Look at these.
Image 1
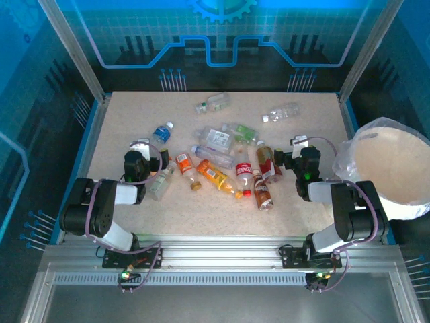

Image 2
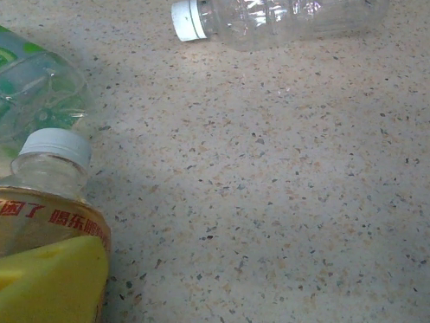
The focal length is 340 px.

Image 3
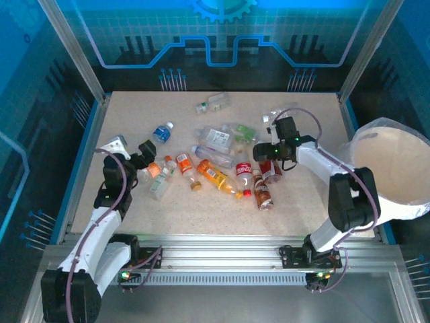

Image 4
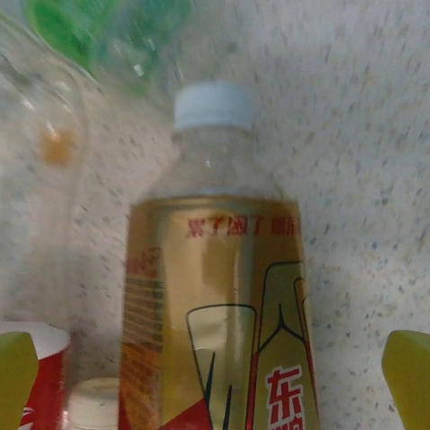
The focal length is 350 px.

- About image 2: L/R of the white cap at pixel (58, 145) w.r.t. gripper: left
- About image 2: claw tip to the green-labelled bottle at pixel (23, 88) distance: 15.2 centimeters
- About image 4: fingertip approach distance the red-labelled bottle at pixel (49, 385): 3.0 centimeters
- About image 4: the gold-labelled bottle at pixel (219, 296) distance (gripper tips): 1.5 centimeters
